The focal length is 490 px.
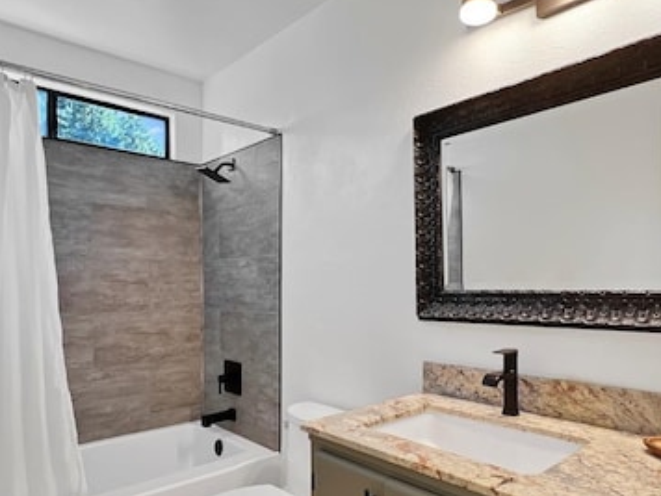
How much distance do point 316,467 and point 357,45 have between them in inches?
66.0

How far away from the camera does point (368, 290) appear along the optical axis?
2.01 meters

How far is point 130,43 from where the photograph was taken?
9.07 ft

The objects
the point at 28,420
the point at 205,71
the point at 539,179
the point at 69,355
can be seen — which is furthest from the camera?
the point at 205,71

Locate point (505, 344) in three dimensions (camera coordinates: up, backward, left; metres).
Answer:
(-0.32, -1.56, -0.58)

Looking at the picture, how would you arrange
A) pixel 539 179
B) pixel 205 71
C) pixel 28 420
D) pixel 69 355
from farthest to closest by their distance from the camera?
pixel 205 71
pixel 69 355
pixel 28 420
pixel 539 179

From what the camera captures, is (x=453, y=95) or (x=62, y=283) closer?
(x=453, y=95)

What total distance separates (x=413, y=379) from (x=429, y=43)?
4.07ft

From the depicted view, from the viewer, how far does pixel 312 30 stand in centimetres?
240

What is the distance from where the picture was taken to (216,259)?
118 inches

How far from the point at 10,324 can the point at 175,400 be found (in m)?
1.21

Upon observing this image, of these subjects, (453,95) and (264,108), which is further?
(264,108)

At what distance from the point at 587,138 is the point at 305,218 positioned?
1.27 m

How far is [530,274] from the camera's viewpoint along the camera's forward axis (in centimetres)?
153

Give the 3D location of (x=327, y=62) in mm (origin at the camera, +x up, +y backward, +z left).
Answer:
(816, -2304, 3)

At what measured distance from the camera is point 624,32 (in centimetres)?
137

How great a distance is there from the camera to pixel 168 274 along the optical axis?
3.00 metres

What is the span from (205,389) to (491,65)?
2376mm

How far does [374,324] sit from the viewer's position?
1985mm

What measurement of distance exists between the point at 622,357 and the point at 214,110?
2617 millimetres

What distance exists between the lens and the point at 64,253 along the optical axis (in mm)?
2647

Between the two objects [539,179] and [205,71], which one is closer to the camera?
[539,179]

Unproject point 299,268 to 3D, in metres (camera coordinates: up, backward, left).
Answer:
(-0.11, -2.37, 0.14)
